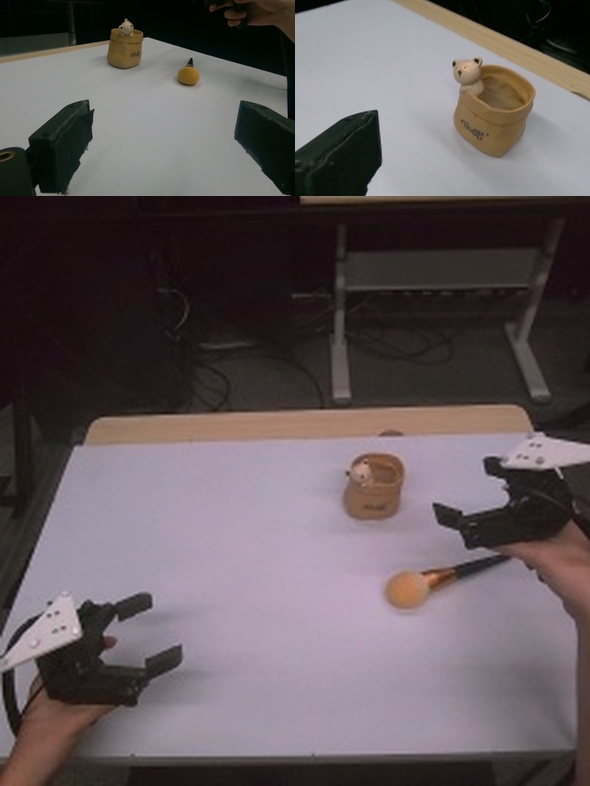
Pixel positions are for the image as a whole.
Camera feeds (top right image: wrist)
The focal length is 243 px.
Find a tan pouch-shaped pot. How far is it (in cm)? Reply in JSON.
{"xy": [493, 110], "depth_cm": 22.9}
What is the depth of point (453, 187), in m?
0.25
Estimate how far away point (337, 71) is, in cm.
38.1
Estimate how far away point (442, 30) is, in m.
0.49
